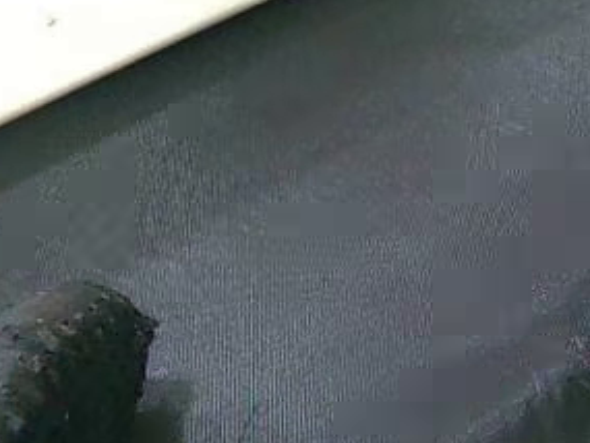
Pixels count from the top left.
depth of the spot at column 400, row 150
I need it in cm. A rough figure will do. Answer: 15 cm.
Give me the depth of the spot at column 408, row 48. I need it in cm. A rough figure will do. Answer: 17 cm.
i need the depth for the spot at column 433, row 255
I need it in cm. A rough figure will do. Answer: 13 cm.
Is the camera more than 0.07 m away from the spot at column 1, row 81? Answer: Yep.
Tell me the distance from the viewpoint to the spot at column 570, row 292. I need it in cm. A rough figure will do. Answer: 12 cm.
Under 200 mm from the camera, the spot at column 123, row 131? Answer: Yep.
